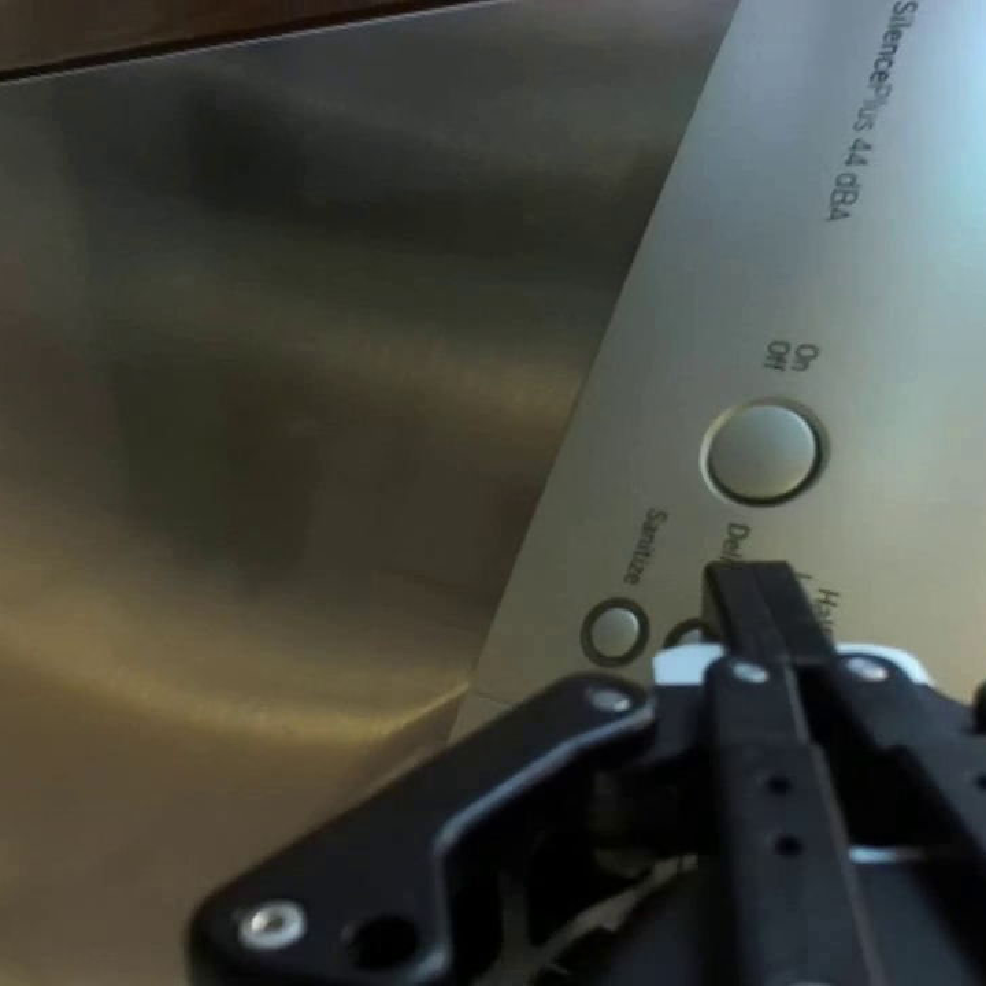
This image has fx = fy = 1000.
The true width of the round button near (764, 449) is 2 centimeters.
